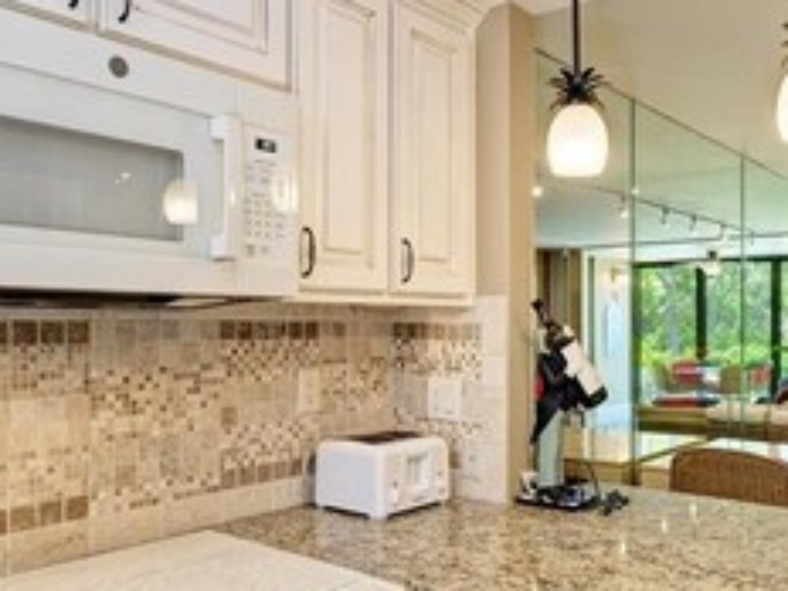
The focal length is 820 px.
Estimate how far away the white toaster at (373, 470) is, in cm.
205.7
